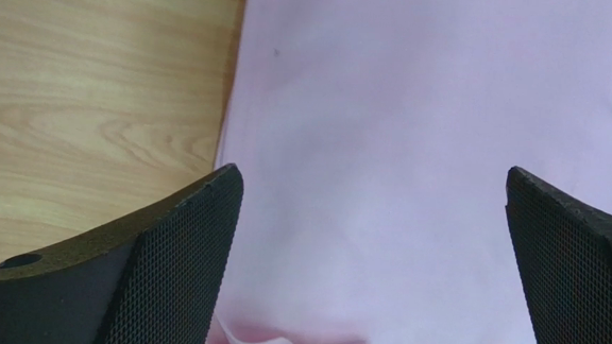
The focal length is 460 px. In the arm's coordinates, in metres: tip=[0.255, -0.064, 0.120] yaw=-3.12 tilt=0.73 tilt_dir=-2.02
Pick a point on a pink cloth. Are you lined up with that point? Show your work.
Pink cloth: pixel (486, 33)
Going straight down, the gripper lands at: (293, 100)
Error right in the picture ≈ 0.126 m
Error up in the picture ≈ 0.035 m
Picture right, in the arm's axes = (cos(yaw), sin(yaw)) = (cos(-3.12), sin(-3.12)) = (-1.000, -0.022)
Picture up, in the arm's axes = (-sin(yaw), cos(yaw)) = (0.022, -1.000)
Move = error right × picture right + error up × picture up = 0.126 × (-1.000, -0.022) + 0.035 × (0.022, -1.000) = (-0.125, -0.038) m
New position = tip + move = (0.255, -0.064) + (-0.125, -0.038) = (0.130, -0.102) m
Length of the move = √((-0.125)² + (-0.038)²) = 0.131 m
Lined up (within 0.02 m)? 0.131 ≥ 0.02, so no
